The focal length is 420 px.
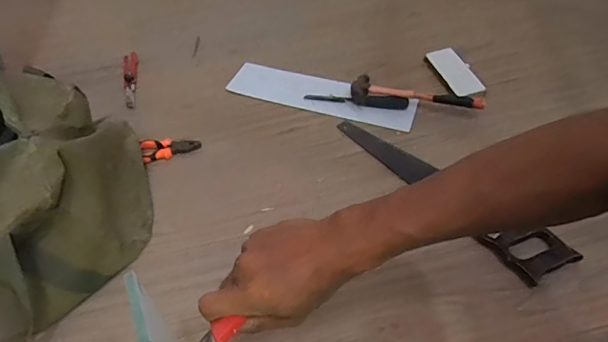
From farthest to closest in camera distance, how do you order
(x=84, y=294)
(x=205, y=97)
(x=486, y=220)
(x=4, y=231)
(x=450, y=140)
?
(x=205, y=97), (x=450, y=140), (x=84, y=294), (x=4, y=231), (x=486, y=220)

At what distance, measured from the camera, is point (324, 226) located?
35.4 cm

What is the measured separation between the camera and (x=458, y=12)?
132.3cm

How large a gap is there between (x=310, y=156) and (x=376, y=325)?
1.076 ft

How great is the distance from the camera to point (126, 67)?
1041mm

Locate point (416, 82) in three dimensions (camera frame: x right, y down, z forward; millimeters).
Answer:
(259, -202, 968)

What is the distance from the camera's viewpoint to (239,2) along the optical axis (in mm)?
1143

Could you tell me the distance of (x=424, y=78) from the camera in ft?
3.12

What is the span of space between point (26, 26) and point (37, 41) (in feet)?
0.34

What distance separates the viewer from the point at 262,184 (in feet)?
2.57

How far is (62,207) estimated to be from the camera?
2.071 ft

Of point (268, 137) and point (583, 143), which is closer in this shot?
point (583, 143)

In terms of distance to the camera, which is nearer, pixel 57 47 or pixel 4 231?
pixel 4 231

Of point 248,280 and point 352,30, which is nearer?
point 248,280

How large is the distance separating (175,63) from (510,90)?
771 mm

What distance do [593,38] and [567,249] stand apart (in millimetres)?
556

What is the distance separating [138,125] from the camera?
0.93 m

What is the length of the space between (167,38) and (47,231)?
2.122 ft

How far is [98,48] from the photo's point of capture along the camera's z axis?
3.600ft

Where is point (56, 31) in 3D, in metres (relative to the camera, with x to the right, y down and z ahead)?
(-0.671, -0.377, 1.163)

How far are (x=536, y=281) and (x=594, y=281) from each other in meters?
0.09

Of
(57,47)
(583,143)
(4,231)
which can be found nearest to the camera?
(583,143)

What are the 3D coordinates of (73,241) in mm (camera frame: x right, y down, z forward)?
(-349, 108, 639)
